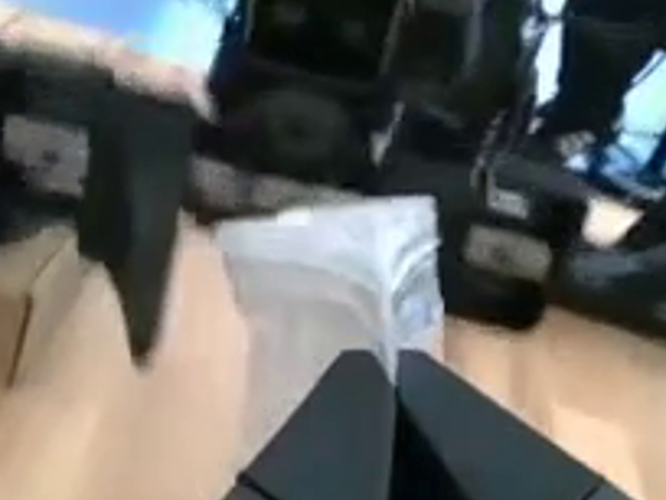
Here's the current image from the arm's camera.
### Guess how far the point at column 305, row 125 is from the lens.
[A] 15.3 cm
[B] 32.3 cm
[C] 7.3 cm
[D] 68.0 cm
B

### does the point at column 664, row 246 sit further than 40 cm away from the lens
[A] Yes
[B] No
A

### Estimate depth: the point at column 86, row 142.
[A] 64.5 cm
[B] 31.8 cm
B

### The point at column 481, row 236 is how far from the point at column 135, row 285?
[A] 11.8 cm
[B] 18.6 cm
[C] 7.5 cm
[D] 29.2 cm
A

### depth of the point at column 595, row 377
[A] 32.7 cm
[B] 61.3 cm
B

